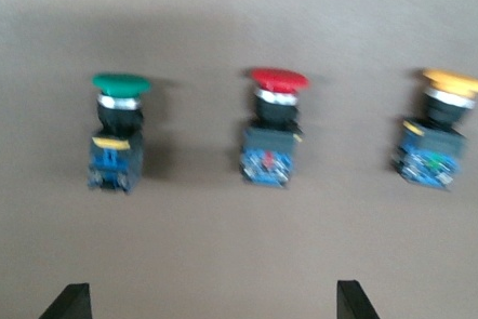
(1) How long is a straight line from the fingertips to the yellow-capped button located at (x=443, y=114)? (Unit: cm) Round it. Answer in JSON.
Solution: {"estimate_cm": 20}
